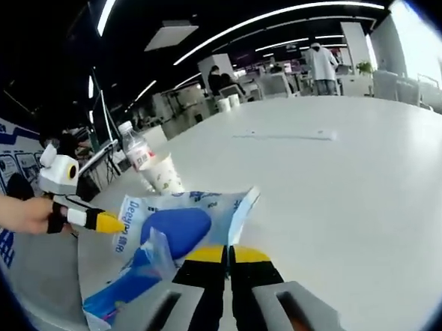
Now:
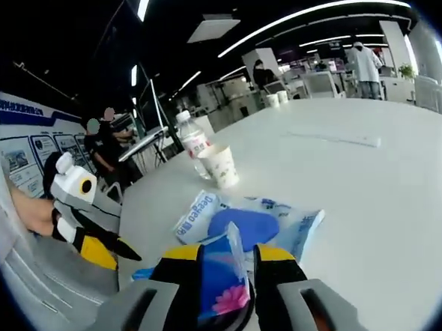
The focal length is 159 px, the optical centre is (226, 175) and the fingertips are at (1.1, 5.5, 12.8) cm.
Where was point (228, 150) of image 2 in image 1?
[169, 159]
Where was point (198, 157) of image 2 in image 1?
[140, 169]
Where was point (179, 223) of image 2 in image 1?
[116, 240]
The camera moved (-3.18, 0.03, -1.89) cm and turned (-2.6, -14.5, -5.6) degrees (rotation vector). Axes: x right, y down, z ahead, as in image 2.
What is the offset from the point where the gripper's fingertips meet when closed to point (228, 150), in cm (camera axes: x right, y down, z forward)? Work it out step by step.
Match in image 1: (169, 159)
Lens distortion: too large to triangulate
Depth by eye ≈ 30.1 cm
Right of the camera ≈ 0.2 cm
Down from the camera ≈ -4.8 cm
Offset = (right, down, depth) − fingertips = (0.2, -4.8, 30.1) − (1.1, 5.5, 12.8) = (-0.9, -10.3, 17.3) cm
If I closed now, would that point be between the fingertips? no
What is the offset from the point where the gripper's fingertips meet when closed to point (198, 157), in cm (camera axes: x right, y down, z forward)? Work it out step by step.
Match in image 1: (140, 169)
Lens distortion: too large to triangulate
Depth by eye ≈ 31.1 cm
Right of the camera ≈ -5.6 cm
Down from the camera ≈ -3.7 cm
Offset = (right, down, depth) − fingertips = (-5.6, -3.7, 31.1) − (1.1, 5.5, 12.8) = (-6.7, -9.2, 18.3) cm
If I closed now, would that point be between the fingertips? no
